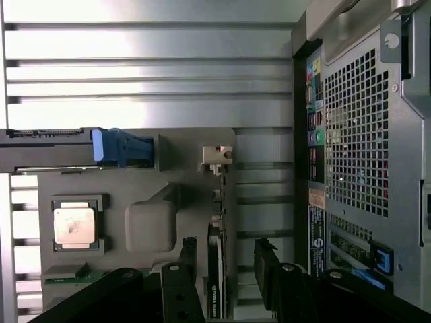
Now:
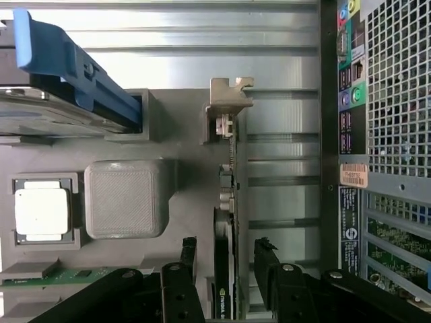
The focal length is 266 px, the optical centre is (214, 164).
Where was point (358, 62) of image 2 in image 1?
[319, 112]
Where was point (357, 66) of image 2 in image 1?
[319, 114]
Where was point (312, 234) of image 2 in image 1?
[288, 242]
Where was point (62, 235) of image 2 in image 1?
[90, 244]
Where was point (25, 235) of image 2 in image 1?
[61, 244]
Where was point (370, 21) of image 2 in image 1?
[326, 84]
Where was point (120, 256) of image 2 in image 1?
[134, 260]
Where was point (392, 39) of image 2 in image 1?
[339, 103]
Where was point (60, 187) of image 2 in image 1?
[89, 206]
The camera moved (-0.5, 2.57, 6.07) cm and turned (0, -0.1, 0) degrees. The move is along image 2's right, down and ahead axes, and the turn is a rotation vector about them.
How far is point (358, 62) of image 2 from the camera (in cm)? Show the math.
Same point in image 1: (319, 112)
Lens distortion: small
Without the rotation = (319, 112) rotated by (0, 0.1, 0) degrees = (320, 112)
Disparity in y = 112 - 62 = 50 px
Pixels from centre = 112 - 164 = -52 px
Depth = (focal length * move down - pixels from centre * move ahead) / disparity = (266 * 2.57 - (-52) * 6.07) / 50 = (683.62 - (-315.64)) / 50 = 999.26 / 50 = 20.0 cm
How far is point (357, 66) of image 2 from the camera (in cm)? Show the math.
Same point in image 1: (319, 114)
Lens distortion: small
Without the rotation = (319, 114) rotated by (0, 0.1, 0) degrees = (320, 114)
Disparity in y = 114 - 66 = 48 px
Pixels from centre = 114 - 164 = -50 px
Depth = (focal length * move down - pixels from centre * move ahead) / disparity = (266 * 2.57 - (-50) * 6.07) / 48 = (683.62 - (-303.5)) / 48 = 987.12 / 48 = 20.6 cm
